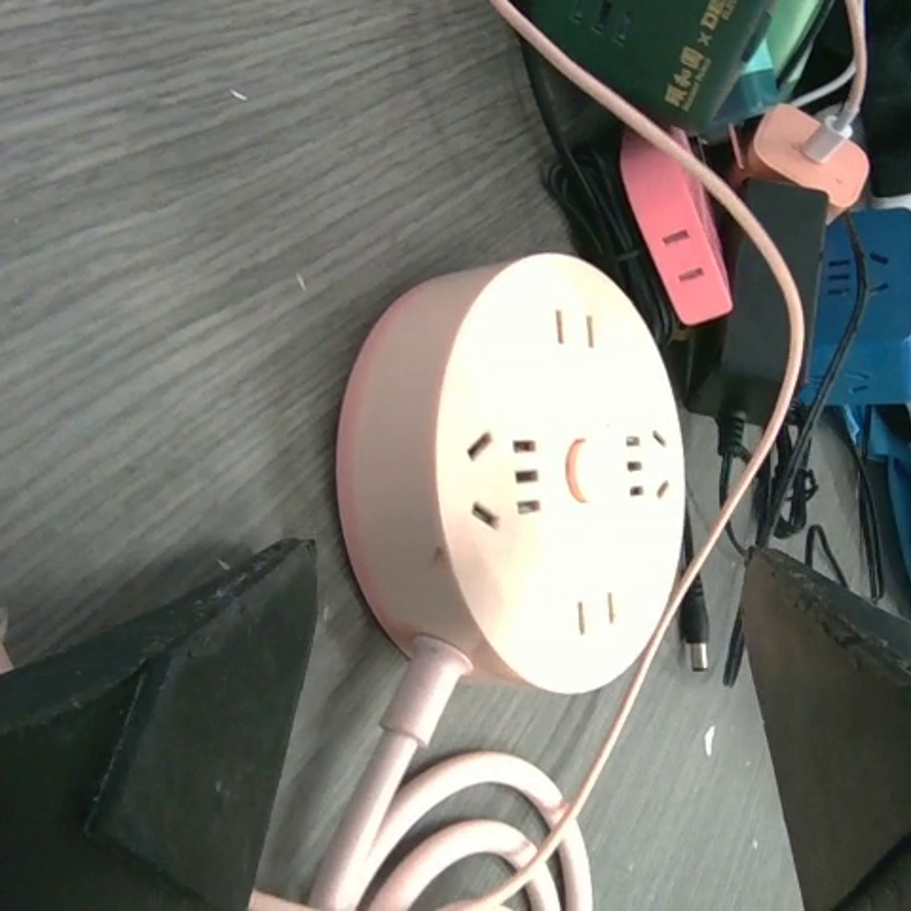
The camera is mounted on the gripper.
The fingertips would draw even with the black adapter at [739, 342] after a forward move of 11.2cm.
The side of the gripper that the black adapter at [739, 342] is on is the right.
